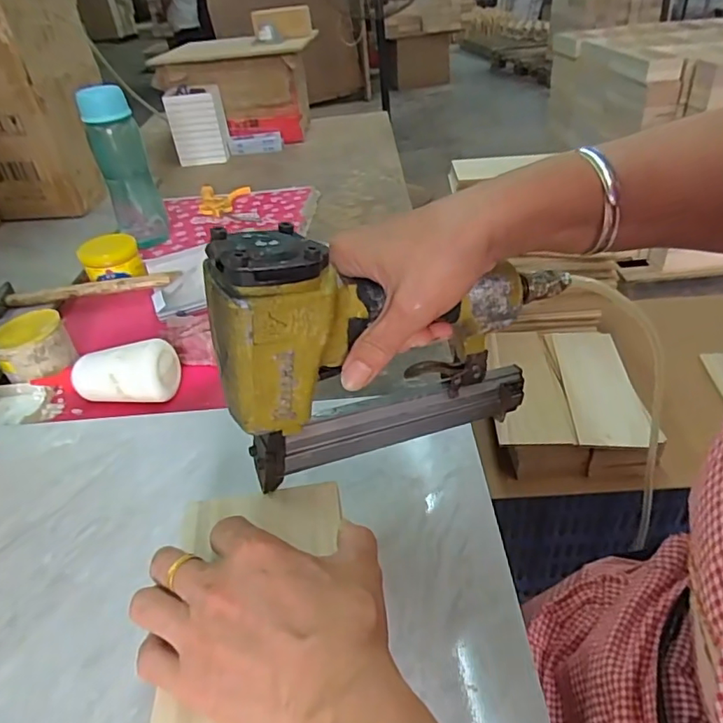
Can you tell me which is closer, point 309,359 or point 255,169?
point 309,359

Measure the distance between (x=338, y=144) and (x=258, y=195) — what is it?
34.1 cm

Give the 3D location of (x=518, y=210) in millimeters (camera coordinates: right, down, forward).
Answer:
(83, -80, 287)

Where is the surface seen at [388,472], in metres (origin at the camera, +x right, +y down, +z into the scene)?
(0.023, 0.093, 0.453)

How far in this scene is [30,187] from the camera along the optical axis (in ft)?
3.343

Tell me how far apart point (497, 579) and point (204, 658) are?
201 millimetres

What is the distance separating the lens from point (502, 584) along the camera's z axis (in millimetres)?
361

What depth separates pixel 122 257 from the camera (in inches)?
31.35

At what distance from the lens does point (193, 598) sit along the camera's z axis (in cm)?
26.5

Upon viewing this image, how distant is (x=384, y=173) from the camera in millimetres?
1127

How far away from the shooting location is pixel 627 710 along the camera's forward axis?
0.937 feet

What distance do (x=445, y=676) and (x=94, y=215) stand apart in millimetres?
1012

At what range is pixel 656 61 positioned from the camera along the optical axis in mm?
1552

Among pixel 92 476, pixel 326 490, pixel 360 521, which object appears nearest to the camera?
pixel 326 490

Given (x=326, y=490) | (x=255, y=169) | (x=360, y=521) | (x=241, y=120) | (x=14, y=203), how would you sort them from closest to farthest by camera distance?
(x=326, y=490)
(x=360, y=521)
(x=14, y=203)
(x=255, y=169)
(x=241, y=120)

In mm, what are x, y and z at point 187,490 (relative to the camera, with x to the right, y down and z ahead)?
(-146, 109, 457)

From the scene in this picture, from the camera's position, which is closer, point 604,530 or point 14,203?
point 604,530

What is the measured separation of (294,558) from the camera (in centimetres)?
26.9

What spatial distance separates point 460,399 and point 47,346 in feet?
1.596

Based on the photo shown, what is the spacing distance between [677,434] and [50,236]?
3.580ft

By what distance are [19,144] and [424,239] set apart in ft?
3.328

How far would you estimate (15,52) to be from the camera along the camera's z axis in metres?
0.909

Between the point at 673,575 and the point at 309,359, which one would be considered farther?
the point at 673,575
